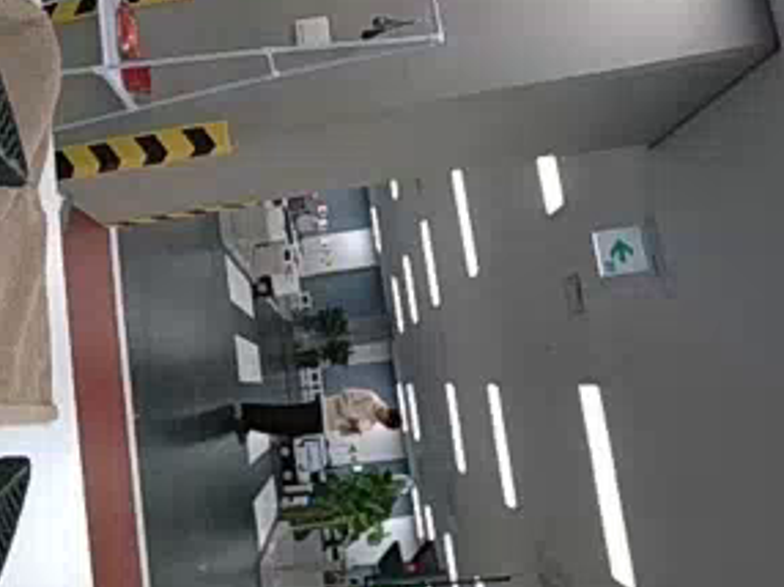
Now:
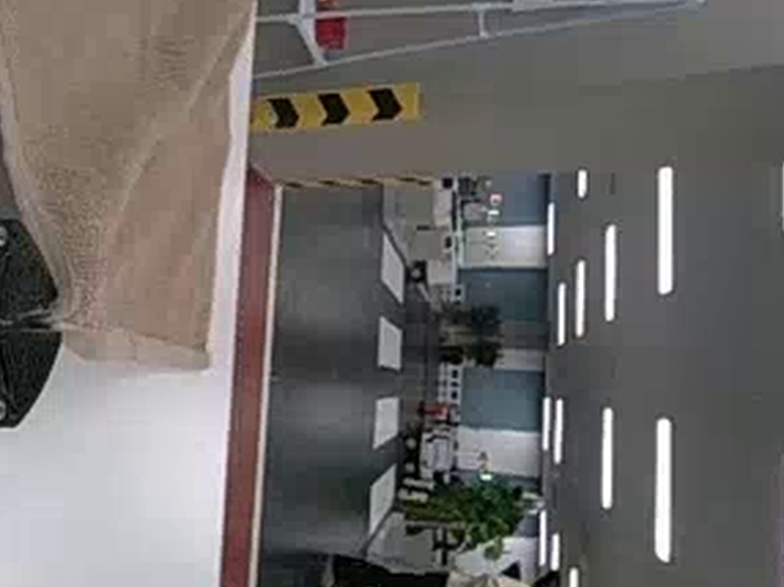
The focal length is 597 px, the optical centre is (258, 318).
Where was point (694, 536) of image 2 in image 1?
[531, 480]
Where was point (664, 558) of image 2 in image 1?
[513, 505]
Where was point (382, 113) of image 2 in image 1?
[198, 150]
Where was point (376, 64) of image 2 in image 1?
[185, 106]
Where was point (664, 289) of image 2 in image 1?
[473, 272]
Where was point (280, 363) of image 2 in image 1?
[143, 397]
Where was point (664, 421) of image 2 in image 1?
[492, 385]
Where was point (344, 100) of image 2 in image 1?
[160, 140]
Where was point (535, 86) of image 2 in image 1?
[328, 115]
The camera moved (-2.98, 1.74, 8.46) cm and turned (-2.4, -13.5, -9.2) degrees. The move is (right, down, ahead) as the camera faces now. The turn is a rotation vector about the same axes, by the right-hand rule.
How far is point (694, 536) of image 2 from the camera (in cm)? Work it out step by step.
In image 1: (531, 480)
Lens distortion: small
Without the rotation = (531, 480) rotated by (2.4, 13.5, 9.2) degrees = (686, 534)
Shift in x = 686 − 694 = -8 px, too small to triangulate
Depth ≈ 459.7 cm
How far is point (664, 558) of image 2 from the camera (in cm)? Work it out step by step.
In image 1: (513, 505)
Lens distortion: small
Without the rotation = (513, 505) rotated by (2.4, 13.5, 9.2) degrees = (658, 556)
Shift in x = 658 − 664 = -6 px, too small to triangulate
Depth ≈ 521.6 cm
